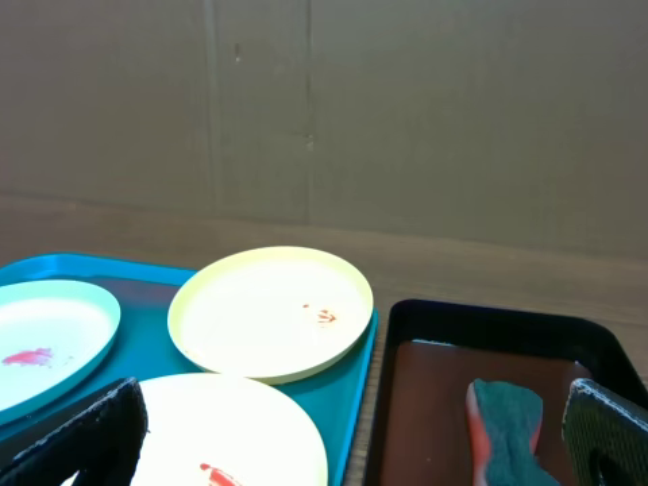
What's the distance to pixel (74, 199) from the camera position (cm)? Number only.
74.9
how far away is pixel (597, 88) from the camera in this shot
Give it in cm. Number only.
50.6
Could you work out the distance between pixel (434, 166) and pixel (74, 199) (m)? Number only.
0.585
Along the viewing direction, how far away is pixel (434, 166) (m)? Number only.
0.589
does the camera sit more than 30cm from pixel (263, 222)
Yes
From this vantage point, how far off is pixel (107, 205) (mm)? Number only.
726
